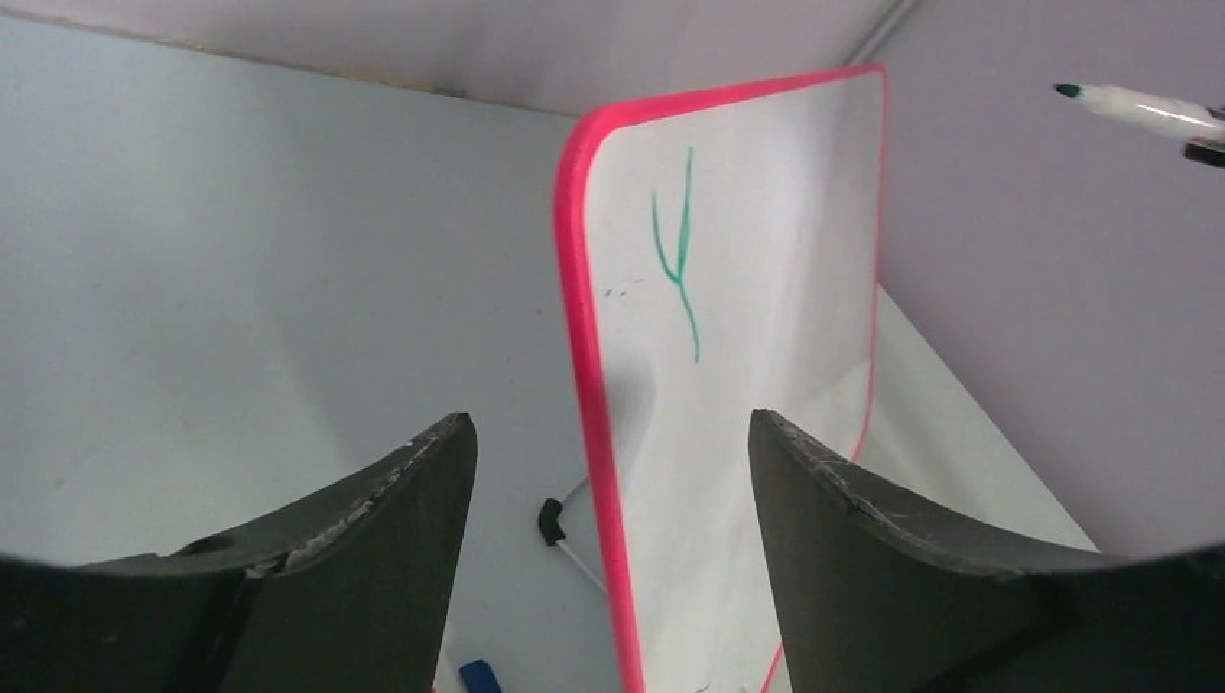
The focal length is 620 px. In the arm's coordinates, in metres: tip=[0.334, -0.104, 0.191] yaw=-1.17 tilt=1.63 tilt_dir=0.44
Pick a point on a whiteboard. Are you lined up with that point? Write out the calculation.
Whiteboard: pixel (721, 179)
Where the gripper would land if it went straight down: (593, 444)
Error right in the picture ≈ 0.024 m
Error up in the picture ≈ 0.088 m
Picture right, in the arm's axes = (cos(yaw), sin(yaw)) = (cos(-1.17), sin(-1.17)) = (0.390, -0.921)
Picture up, in the arm's axes = (-sin(yaw), cos(yaw)) = (0.921, 0.390)
Move = error right × picture right + error up × picture up = 0.024 × (0.390, -0.921) + 0.088 × (0.921, 0.390) = (0.090, 0.012) m
New position = tip + move = (0.334, -0.104) + (0.090, 0.012) = (0.424, -0.092) m
Length of the move = √(0.090² + 0.012²) = 0.091 m
Lined up (within 0.02 m)? 0.091 ≥ 0.02, so no
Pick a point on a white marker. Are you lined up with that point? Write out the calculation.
White marker: pixel (1167, 116)
Where the gripper would land if it went straight down: (593, 444)
Error right in the picture ≈ 0.123 m
Error up in the picture ≈ 0.083 m
Picture right, in the arm's axes = (cos(yaw), sin(yaw)) = (cos(-1.17), sin(-1.17)) = (0.390, -0.921)
Picture up, in the arm's axes = (-sin(yaw), cos(yaw)) = (0.921, 0.390)
Move = error right × picture right + error up × picture up = 0.123 × (0.390, -0.921) + 0.083 × (0.921, 0.390) = (0.124, -0.081) m
New position = tip + move = (0.334, -0.104) + (0.124, -0.081) = (0.458, -0.185) m
Length of the move = √(0.124² + (-0.081)²) = 0.148 m
Lined up (within 0.02 m)? 0.148 ≥ 0.02, so no
